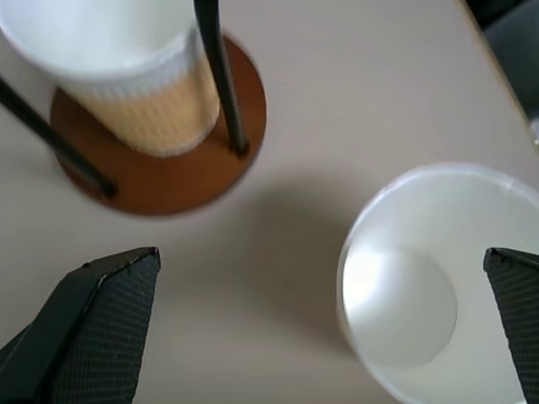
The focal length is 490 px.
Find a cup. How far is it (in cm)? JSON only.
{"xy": [93, 1], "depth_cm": 18.9}
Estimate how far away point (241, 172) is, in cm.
23.0
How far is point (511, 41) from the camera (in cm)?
41.6
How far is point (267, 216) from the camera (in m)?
0.23
